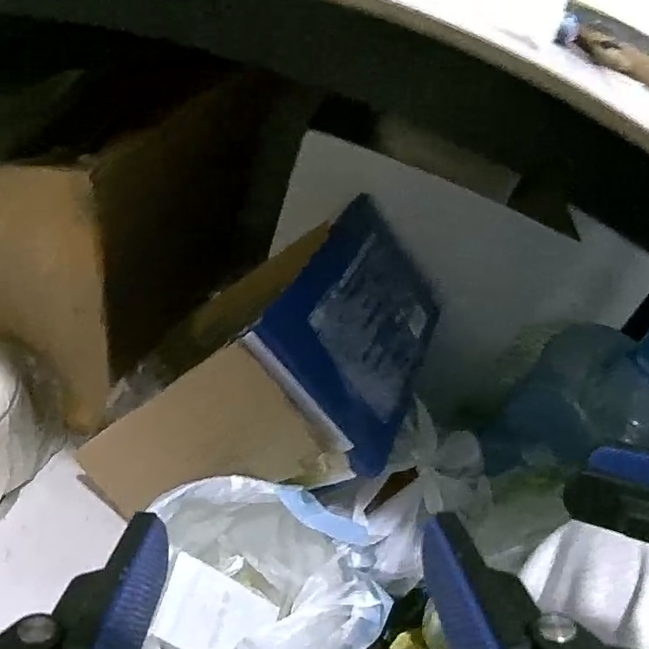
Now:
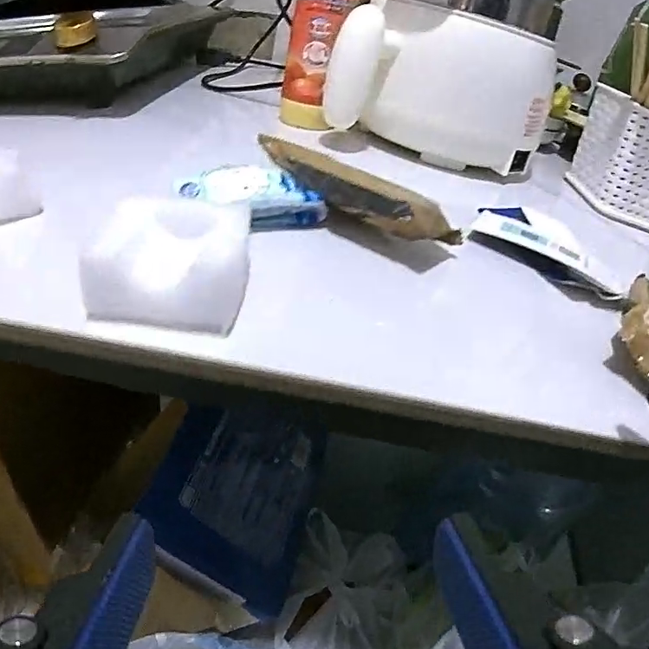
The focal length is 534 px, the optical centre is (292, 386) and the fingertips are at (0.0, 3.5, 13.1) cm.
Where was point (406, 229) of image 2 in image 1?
[642, 68]
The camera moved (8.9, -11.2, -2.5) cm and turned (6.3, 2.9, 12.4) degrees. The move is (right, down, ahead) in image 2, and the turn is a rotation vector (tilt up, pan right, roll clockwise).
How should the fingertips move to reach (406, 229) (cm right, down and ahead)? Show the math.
Same point in image 1: (642, 68)
Lens distortion: too large to triangulate
Depth by eye ~ 26.8 cm
Right of the camera ~ 6.0 cm
Down from the camera ~ -8.3 cm
Offset = (right, down, depth) - fingertips = (6.0, -8.3, 26.8) - (0.0, 3.5, 13.1) = (6.0, -11.8, 13.7) cm
Between the fingers? no
